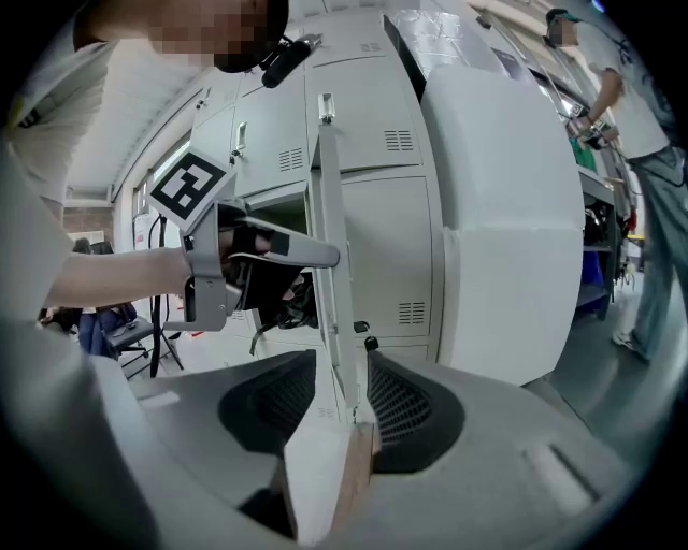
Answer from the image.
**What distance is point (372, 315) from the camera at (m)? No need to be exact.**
approximately 0.42 m

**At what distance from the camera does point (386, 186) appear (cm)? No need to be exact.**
approximately 36 cm

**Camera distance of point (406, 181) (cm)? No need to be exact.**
approximately 35 cm

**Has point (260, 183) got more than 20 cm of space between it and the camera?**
yep

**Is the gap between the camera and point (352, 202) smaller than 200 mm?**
nope

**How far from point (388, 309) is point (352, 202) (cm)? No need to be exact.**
approximately 29 cm

